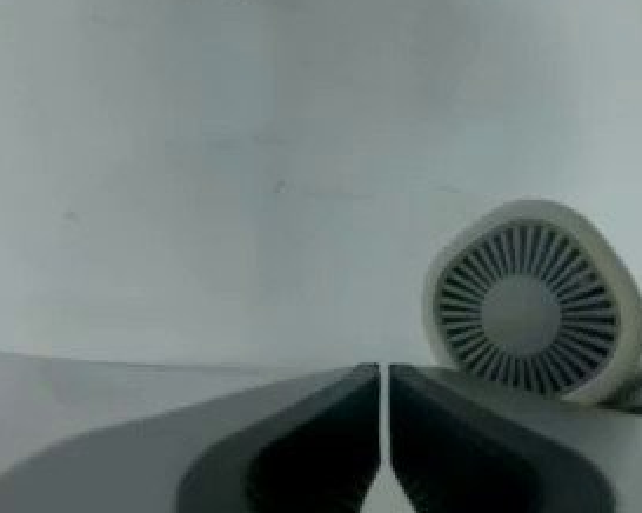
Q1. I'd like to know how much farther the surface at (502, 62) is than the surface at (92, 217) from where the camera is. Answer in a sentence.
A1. Subtracting the depth of the surface at (92, 217) from that of the surface at (502, 62) gives 5.0 cm.

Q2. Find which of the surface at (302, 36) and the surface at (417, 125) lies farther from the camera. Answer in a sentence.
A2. Between the surface at (302, 36) and the surface at (417, 125), the greater distance from the camera belongs to the surface at (417, 125).

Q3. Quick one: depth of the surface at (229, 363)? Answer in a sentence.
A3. Along the camera's viewing axis, the surface at (229, 363) is 32.5 cm out.

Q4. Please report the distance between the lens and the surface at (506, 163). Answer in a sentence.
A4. The surface at (506, 163) lies at roughly 34.7 cm from the camera.

